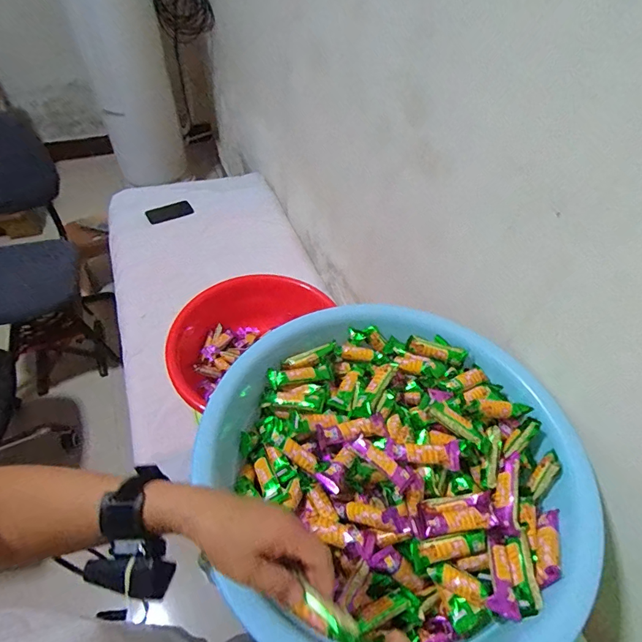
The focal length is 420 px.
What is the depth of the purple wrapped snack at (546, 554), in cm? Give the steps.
Edges: (545, 512), (548, 586)
Physical span ≈ 8.1 cm
Span in the image = sqrt((548 - 545)^2 + (586 - 512)^2) = 74 px
Depth = focal length * physical span / span in the image = 420 * 8.1 / 74 = 46.0 cm
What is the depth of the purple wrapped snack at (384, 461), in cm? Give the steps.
Edges: (355, 439), (409, 486)
Physical span ≈ 8.6 cm
Span in the image = sqrt((409 - 355)^2 + (486 - 439)^2) = 72 px
Depth = focal length * physical span / span in the image = 420 * 8.6 / 72 = 50.2 cm
